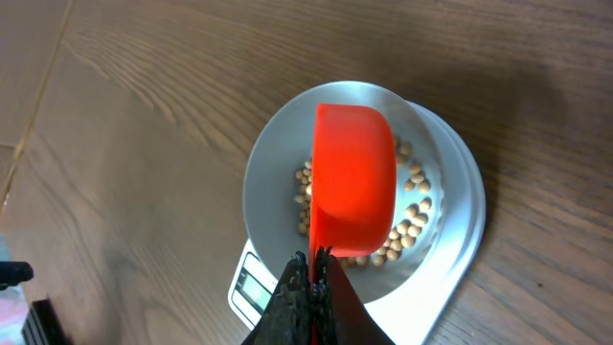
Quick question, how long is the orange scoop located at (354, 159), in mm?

approx. 55 mm

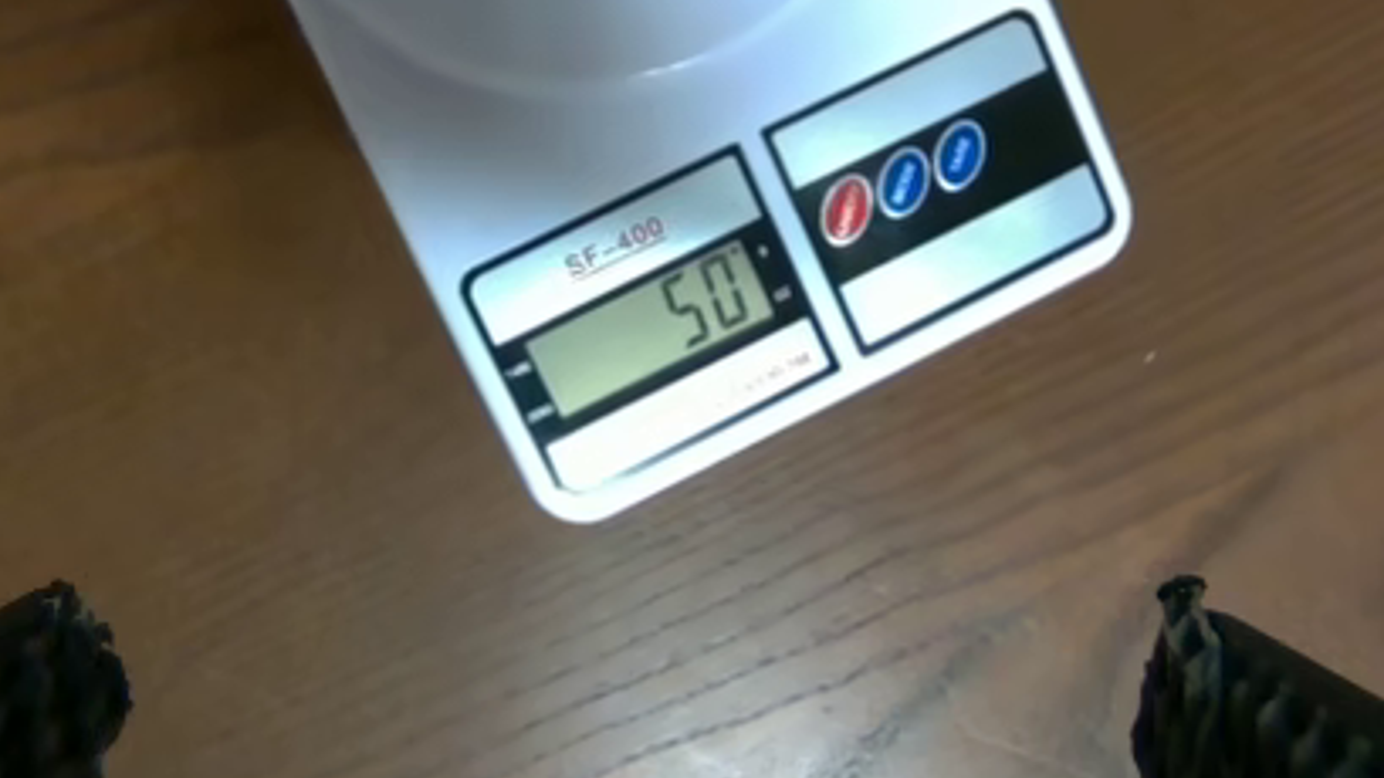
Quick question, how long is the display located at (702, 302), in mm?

approx. 52 mm

